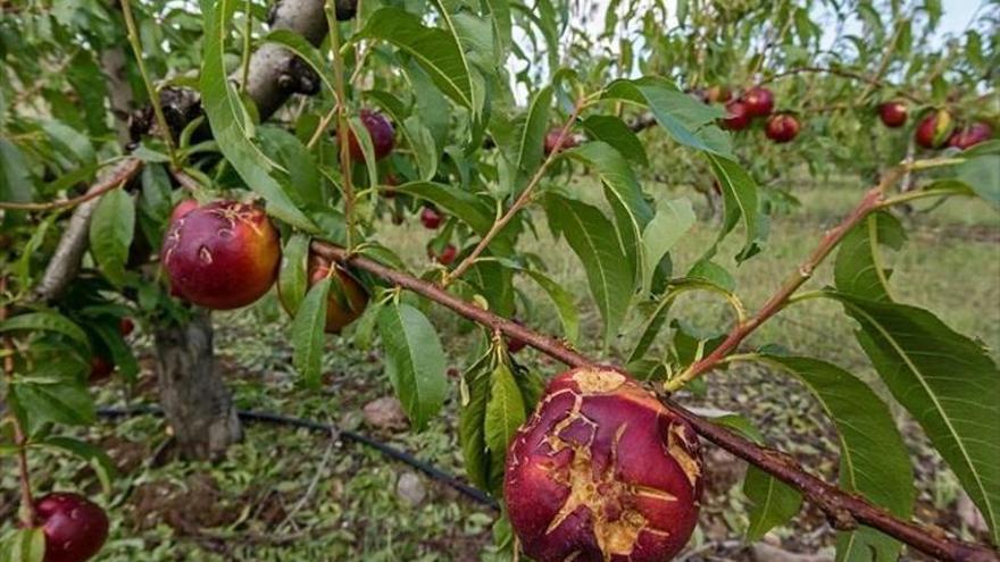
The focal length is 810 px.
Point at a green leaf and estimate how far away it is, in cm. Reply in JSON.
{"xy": [596, 257], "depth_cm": 41.1}
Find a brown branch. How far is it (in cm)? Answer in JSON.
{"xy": [791, 281], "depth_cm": 30.5}
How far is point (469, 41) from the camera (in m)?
0.357
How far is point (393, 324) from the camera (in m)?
0.398
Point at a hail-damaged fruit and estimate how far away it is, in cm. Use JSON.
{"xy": [222, 254], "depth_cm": 43.8}
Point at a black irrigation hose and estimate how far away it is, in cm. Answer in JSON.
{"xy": [340, 433], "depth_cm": 129.7}
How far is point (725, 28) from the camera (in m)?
1.451
